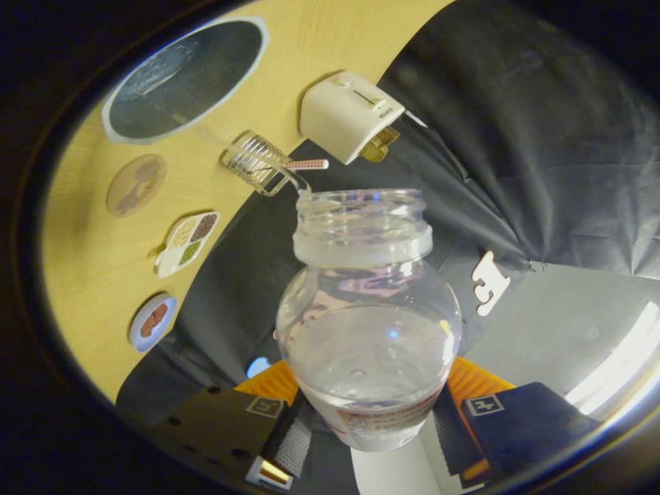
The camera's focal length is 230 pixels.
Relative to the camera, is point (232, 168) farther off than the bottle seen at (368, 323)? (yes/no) yes
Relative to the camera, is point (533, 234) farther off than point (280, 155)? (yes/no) yes
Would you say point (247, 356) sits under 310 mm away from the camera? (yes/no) no
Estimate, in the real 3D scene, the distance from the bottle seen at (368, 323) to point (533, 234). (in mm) 1281 mm
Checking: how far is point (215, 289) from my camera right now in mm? 694 mm
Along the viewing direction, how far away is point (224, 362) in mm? 712 mm
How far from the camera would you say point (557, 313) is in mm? 781 mm
